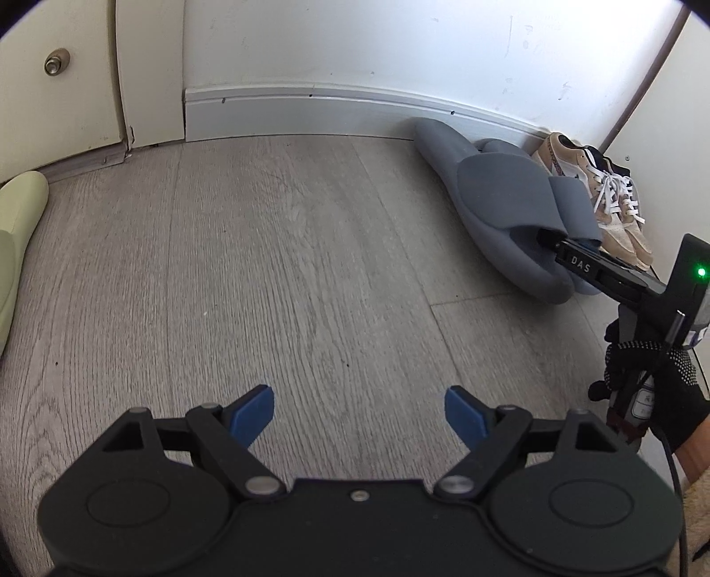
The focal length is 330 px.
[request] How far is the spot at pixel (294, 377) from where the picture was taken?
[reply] 20.9 cm.
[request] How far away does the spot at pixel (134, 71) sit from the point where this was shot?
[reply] 20.8 cm.
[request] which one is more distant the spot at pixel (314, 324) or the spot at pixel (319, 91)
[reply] The spot at pixel (319, 91).
